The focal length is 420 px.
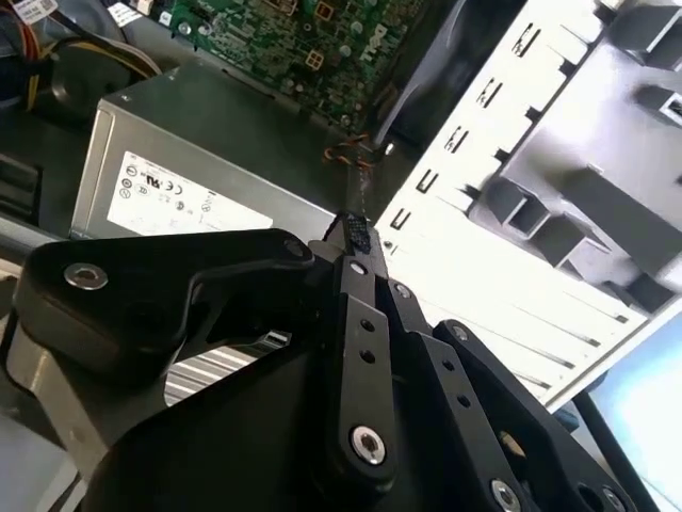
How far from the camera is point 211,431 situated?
0.06m

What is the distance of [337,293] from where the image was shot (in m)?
0.10

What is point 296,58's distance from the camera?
311 millimetres

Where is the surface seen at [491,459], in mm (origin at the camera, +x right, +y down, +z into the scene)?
(25, 34, 69)

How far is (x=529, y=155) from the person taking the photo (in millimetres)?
355

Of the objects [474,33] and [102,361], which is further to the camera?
[474,33]

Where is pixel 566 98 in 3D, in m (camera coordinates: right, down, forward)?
(0.179, -0.124, 0.330)

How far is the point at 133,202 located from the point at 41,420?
6.35 inches

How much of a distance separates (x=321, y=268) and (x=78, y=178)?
0.837 feet

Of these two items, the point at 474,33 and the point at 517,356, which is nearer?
the point at 474,33

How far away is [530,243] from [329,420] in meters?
0.38

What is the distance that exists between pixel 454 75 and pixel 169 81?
0.551 feet

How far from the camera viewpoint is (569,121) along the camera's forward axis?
0.34 meters

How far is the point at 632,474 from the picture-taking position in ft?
4.51

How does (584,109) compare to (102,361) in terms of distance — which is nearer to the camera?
(102,361)

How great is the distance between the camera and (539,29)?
159 millimetres

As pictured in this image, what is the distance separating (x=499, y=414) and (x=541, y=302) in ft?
1.28

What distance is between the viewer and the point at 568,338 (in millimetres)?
471

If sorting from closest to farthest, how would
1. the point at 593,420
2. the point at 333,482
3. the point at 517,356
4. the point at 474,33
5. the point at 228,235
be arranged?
the point at 333,482 < the point at 228,235 < the point at 474,33 < the point at 517,356 < the point at 593,420

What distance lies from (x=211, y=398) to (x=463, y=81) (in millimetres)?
167

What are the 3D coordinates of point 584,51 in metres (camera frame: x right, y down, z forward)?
(0.185, -0.154, 0.315)

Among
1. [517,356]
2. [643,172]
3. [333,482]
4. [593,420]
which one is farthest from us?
[593,420]

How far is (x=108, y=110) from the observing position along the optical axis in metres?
0.19
